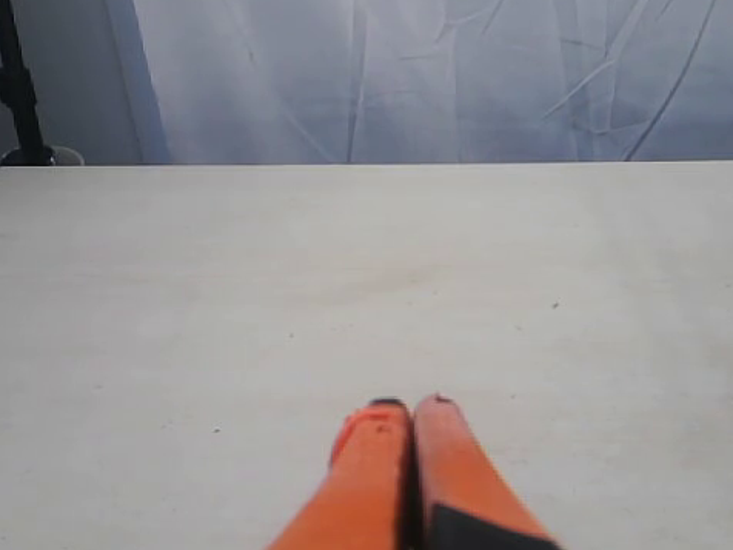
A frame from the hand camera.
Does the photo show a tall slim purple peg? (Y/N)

N

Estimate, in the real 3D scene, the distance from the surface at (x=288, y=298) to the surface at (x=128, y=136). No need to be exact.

0.45 meters

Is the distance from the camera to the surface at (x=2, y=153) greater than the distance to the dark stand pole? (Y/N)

Y

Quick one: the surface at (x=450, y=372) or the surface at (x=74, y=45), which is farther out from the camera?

The surface at (x=74, y=45)

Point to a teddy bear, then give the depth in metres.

Teddy bear not found

